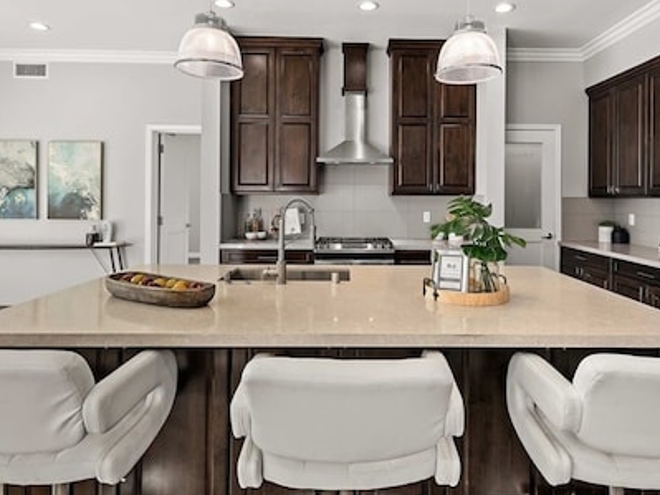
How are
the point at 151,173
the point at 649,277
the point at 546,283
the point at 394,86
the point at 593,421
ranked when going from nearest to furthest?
1. the point at 593,421
2. the point at 546,283
3. the point at 649,277
4. the point at 394,86
5. the point at 151,173

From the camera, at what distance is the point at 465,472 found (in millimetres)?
2036

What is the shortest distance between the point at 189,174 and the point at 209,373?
477cm

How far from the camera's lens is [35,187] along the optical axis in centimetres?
585

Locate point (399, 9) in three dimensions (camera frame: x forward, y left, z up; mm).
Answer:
(4137, -561, 1917)

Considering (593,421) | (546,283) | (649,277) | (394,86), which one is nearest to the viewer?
(593,421)

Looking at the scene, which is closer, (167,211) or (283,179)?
(283,179)

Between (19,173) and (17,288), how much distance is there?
122 cm

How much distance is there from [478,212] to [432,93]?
3064 millimetres

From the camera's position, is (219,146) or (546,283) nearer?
(546,283)

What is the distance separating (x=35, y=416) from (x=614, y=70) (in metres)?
5.03

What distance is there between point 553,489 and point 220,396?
1279mm

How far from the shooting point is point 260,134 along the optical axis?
5.01m

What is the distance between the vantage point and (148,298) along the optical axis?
6.91ft

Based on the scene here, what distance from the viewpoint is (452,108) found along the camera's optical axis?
189 inches

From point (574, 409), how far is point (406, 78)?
13.1ft

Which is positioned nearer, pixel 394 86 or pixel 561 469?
pixel 561 469

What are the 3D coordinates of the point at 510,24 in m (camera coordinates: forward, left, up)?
(4.40, -1.56, 1.93)

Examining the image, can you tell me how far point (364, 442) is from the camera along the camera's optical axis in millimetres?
1378

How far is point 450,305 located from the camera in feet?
6.82

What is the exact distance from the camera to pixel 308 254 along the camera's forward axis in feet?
15.8

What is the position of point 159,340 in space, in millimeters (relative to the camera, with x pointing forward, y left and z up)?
(1704, 515, -278)

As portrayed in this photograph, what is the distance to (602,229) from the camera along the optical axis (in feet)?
15.7
